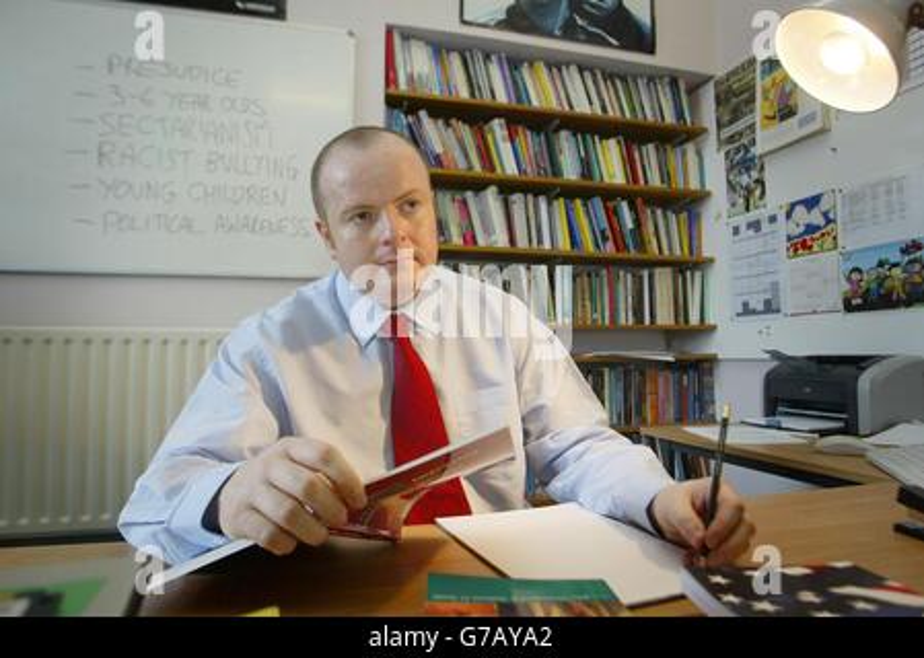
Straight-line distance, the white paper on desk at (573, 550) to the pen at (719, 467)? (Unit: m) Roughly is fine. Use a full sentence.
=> The real-world distance between the white paper on desk at (573, 550) and the pen at (719, 467) is approximately 0.15 m.
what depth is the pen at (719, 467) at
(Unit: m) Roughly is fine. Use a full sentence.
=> The camera sees the pen at (719, 467) at a depth of 0.57 m.
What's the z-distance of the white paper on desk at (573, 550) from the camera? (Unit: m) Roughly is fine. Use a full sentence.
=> Seen from the camera, the white paper on desk at (573, 550) lies at a depth of 0.59 m.
